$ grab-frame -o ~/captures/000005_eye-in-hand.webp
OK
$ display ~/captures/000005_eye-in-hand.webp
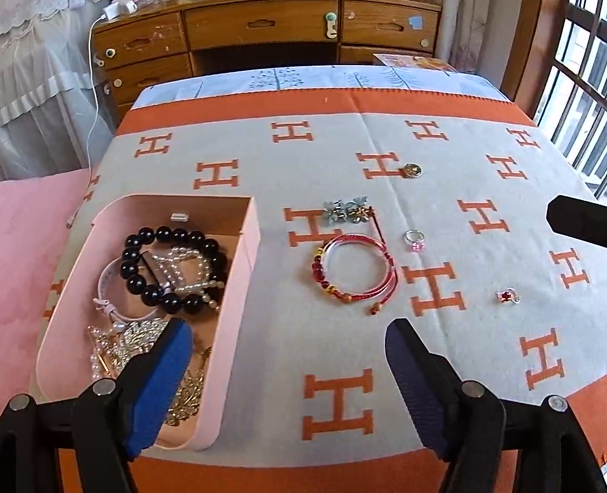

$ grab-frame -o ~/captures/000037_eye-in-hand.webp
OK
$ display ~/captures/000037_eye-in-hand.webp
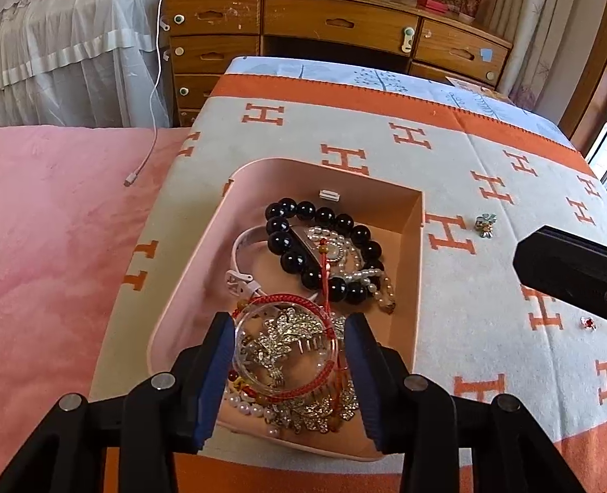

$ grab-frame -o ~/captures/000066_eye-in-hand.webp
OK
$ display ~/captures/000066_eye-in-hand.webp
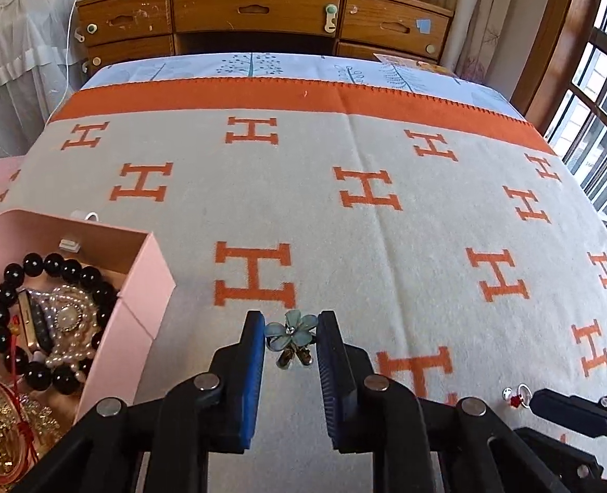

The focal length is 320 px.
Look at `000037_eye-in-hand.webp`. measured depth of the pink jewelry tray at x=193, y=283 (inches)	6.8
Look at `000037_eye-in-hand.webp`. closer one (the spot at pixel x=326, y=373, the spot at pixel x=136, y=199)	spot at pixel x=326, y=373
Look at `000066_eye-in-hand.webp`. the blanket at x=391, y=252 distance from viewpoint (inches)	8.1
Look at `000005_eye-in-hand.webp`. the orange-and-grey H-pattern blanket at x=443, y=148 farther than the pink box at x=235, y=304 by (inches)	5.7
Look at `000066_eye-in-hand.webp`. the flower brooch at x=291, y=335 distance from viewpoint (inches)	4.7
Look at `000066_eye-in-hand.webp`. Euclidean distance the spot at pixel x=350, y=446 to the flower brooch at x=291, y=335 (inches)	2.2
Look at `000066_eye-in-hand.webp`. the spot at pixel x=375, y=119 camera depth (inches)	12.0
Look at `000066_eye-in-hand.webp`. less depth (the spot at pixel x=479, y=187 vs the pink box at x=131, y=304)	pink box at x=131, y=304
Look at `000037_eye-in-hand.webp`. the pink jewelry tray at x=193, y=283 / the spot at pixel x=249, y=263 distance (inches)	2.1
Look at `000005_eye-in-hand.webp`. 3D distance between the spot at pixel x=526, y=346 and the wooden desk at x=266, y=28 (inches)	40.8
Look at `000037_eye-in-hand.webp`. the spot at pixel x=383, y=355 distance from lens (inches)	3.6
